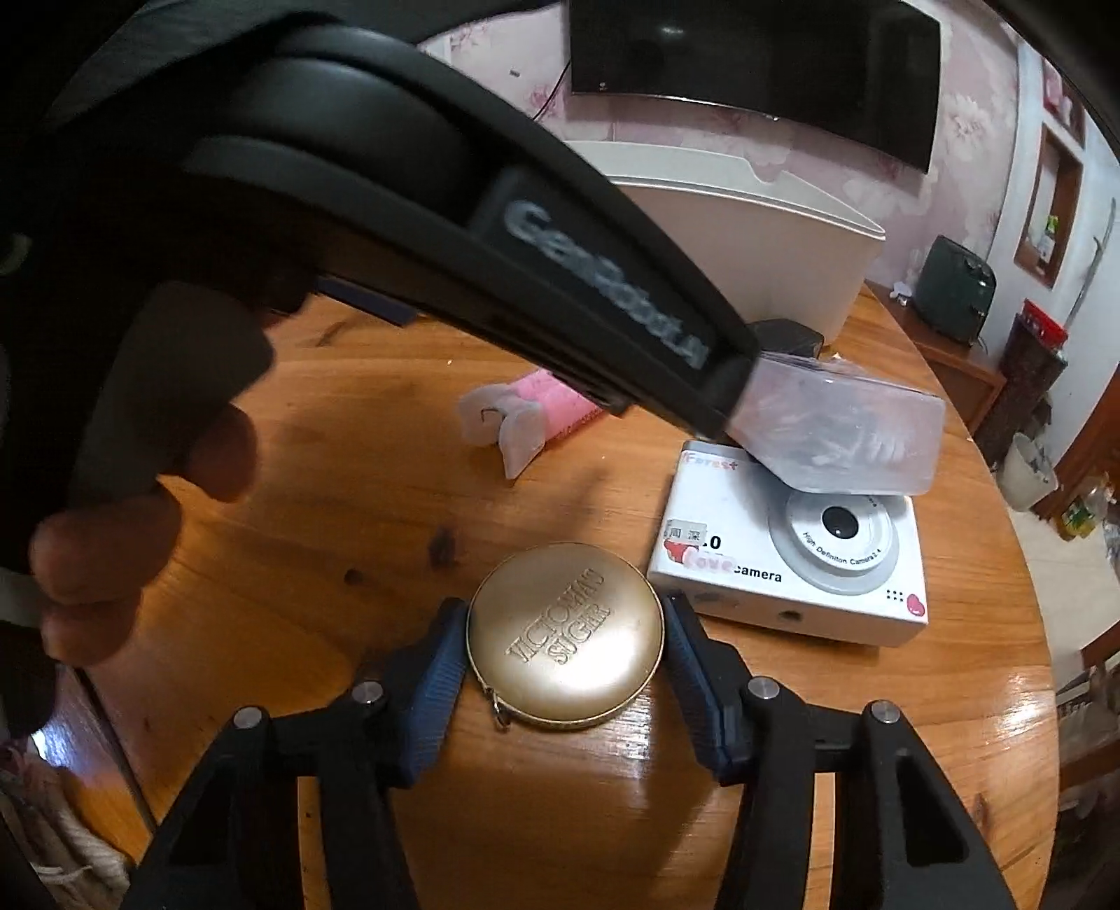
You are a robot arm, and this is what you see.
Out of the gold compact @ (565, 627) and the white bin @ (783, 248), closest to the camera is the gold compact.
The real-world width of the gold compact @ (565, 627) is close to 5.1 centimetres.
